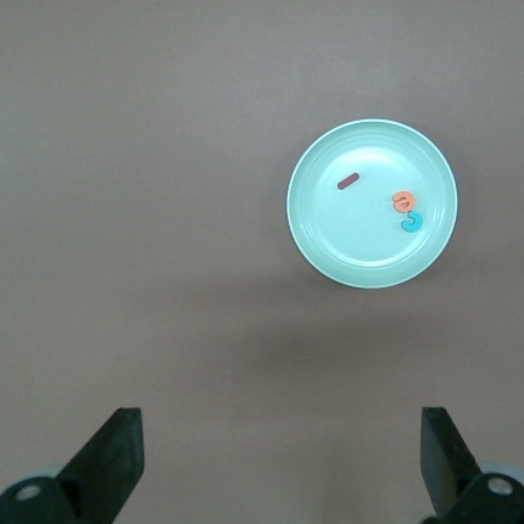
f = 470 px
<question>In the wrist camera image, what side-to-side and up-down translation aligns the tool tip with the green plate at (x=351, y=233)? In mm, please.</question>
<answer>56mm right, 33mm up</answer>
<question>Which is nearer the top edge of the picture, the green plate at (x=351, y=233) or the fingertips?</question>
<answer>the green plate at (x=351, y=233)</answer>
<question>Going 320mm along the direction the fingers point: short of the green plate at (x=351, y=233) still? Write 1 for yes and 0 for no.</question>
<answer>1</answer>
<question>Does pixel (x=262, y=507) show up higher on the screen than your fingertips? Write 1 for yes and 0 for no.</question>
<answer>0</answer>
